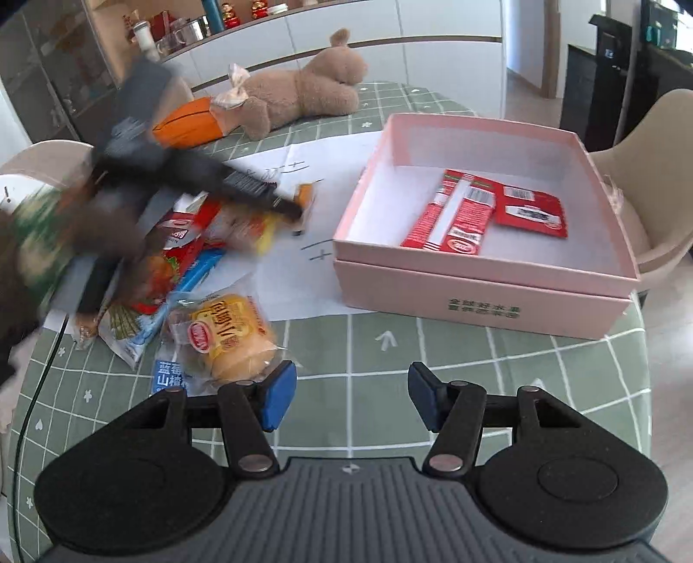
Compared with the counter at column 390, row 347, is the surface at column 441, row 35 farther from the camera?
Yes.
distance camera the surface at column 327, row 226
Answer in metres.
About 0.303 metres from the camera.
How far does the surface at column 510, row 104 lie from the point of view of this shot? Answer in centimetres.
Somewhere near 204.6 centimetres.
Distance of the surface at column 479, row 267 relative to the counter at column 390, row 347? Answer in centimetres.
Around 8.3 centimetres, point to point.
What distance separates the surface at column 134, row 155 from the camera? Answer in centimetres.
Depth: 13.7 centimetres.
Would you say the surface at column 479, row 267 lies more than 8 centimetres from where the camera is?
Yes.
